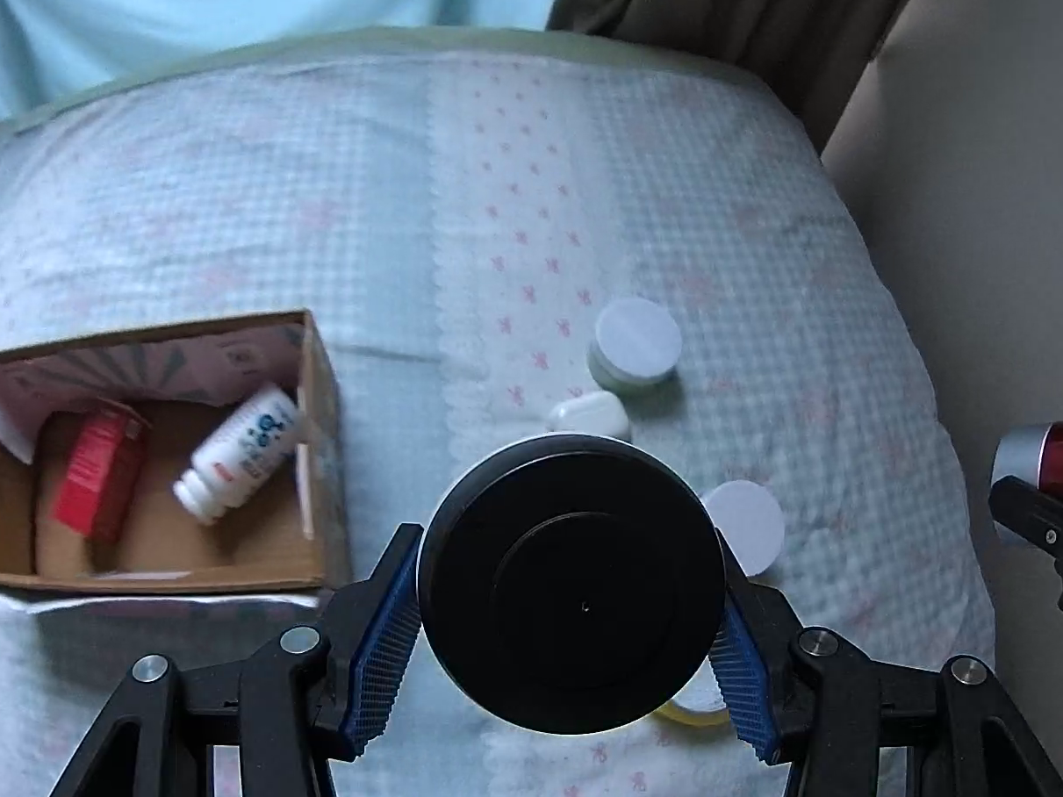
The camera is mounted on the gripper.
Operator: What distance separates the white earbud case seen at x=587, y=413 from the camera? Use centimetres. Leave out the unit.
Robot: 40.5
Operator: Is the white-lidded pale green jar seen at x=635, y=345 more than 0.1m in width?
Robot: no
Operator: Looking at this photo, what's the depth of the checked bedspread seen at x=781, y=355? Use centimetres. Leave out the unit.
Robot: 47.6
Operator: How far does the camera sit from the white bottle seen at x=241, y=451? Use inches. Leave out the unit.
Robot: 12.3
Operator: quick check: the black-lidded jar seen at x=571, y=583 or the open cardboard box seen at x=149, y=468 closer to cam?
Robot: black-lidded jar
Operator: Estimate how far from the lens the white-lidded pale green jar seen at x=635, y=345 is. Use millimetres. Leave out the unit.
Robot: 410
